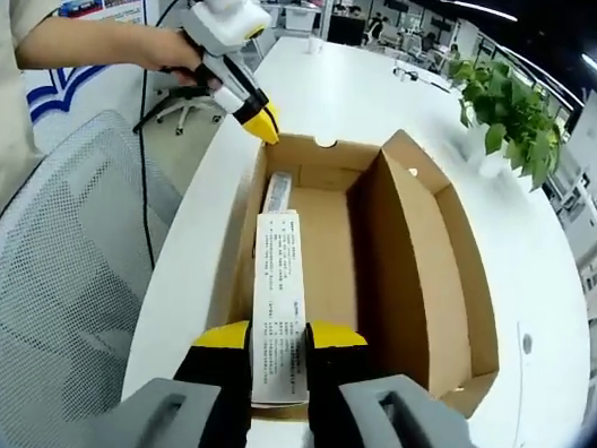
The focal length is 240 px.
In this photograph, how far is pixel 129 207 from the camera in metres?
0.237

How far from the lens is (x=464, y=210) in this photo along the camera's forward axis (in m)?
0.301

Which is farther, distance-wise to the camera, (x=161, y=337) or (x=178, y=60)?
(x=161, y=337)

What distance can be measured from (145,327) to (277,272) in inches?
7.50

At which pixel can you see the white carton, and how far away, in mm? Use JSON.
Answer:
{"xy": [280, 291], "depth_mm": 122}

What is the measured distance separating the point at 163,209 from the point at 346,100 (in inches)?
21.21

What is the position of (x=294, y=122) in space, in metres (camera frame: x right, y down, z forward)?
(-0.006, -0.211, 0.466)

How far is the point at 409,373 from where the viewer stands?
0.156 metres

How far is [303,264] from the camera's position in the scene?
277mm

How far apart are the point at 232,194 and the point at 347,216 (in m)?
0.166

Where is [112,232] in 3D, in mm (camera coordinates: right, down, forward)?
(-215, 11, 216)

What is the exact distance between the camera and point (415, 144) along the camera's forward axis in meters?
0.287

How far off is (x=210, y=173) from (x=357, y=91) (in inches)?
21.76

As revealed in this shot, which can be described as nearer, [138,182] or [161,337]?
[161,337]

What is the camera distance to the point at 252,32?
18.0 cm

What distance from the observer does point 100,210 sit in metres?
0.198

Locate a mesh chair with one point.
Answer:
(63, 280)

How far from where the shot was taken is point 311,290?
0.849 ft

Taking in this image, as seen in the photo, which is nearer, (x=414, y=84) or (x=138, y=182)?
(x=138, y=182)

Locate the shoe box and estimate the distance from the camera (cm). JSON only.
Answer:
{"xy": [414, 246], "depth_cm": 20.5}
